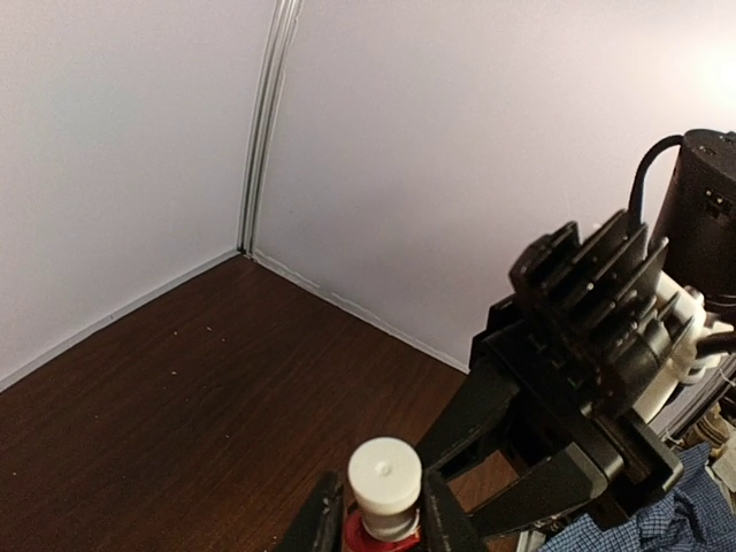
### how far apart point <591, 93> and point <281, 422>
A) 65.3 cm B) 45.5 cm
A)

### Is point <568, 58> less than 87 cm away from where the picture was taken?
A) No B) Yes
B)

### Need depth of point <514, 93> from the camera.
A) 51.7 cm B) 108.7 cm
A)

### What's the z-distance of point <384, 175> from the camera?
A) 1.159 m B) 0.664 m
B)

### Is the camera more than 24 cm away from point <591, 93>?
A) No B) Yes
B)

